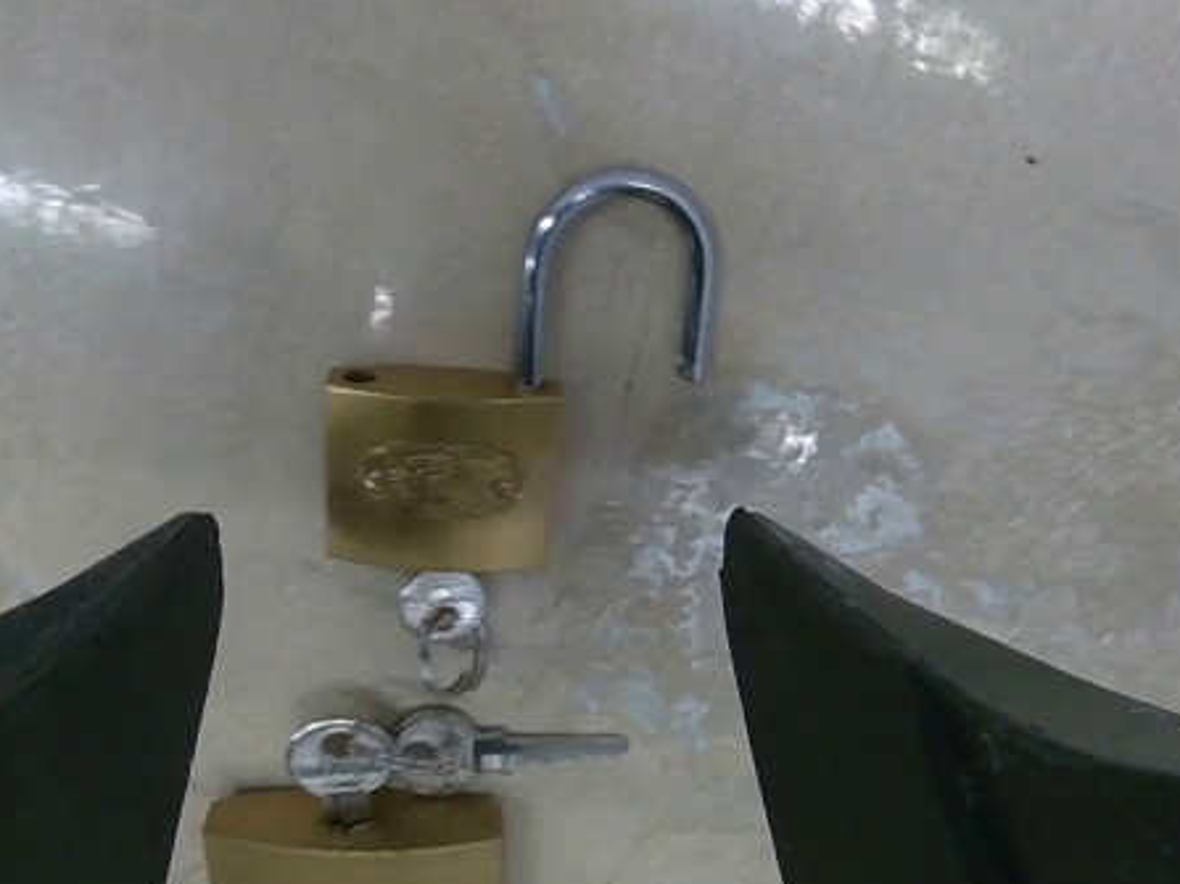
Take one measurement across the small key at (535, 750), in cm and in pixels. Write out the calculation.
Physical size ≈ 4.4 cm
Edge pixels: (397, 750), (626, 750)
Size in the image = 626 - 397 = 229 px
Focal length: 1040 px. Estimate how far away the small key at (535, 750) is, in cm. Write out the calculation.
Depth = focal length * physical size / size in the image = 1040 * 4.4 / 229 = 20.0 cm
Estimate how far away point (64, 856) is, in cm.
9.4
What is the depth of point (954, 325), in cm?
16.2
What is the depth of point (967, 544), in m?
0.176
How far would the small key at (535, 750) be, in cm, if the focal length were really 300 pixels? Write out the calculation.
Depth = focal length * physical size / size in the image = 300 * 4.4 / 229 = 5.8 cm
